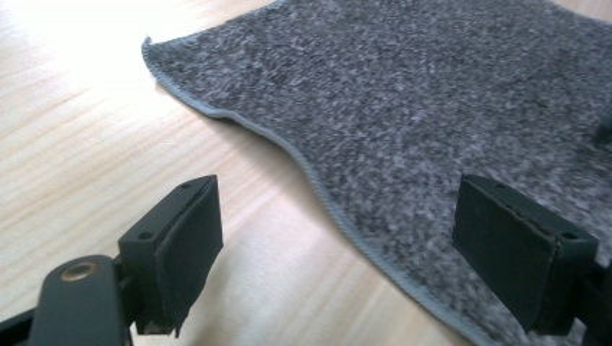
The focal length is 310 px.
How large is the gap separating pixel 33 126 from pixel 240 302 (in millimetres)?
119

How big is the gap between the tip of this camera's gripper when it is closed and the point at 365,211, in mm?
23

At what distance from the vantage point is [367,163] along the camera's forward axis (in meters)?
0.143

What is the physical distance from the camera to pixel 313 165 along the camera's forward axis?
135 millimetres

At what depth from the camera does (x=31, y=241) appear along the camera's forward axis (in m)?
0.110

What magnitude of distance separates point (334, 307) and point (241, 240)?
0.138ft

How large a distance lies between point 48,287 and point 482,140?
17.5cm

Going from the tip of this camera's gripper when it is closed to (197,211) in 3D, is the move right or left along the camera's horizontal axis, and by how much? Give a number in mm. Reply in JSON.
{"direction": "left", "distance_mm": 37}

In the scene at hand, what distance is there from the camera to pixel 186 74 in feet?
0.536

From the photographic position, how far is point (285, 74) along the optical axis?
170mm

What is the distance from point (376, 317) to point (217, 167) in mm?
87

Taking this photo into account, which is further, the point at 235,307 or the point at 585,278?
the point at 235,307

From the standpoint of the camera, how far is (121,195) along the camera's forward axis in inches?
4.86

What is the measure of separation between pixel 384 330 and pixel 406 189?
5.8 centimetres

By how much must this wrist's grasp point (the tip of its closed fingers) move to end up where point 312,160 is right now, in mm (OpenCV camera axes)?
(-7, -13, 23)

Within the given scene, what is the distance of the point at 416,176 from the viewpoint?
0.141 m

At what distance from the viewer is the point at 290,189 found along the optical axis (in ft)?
0.442

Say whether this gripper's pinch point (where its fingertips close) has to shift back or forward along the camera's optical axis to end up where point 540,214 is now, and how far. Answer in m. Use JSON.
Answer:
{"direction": "back", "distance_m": 0.043}

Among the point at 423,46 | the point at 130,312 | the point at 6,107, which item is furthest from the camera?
the point at 423,46

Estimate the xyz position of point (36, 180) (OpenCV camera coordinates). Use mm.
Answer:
(-106, 3, 122)

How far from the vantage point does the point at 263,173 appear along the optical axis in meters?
0.137

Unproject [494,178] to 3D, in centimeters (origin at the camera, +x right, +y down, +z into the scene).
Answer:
(8.8, 0.2, 14.7)

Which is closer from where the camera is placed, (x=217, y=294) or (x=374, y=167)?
(x=217, y=294)

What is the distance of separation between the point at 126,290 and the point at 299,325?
63 millimetres

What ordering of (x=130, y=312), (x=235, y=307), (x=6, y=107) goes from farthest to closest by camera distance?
(x=6, y=107) → (x=235, y=307) → (x=130, y=312)

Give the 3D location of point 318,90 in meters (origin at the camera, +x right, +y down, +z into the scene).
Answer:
(0.006, -0.044, 0.167)

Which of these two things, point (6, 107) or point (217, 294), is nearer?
point (217, 294)
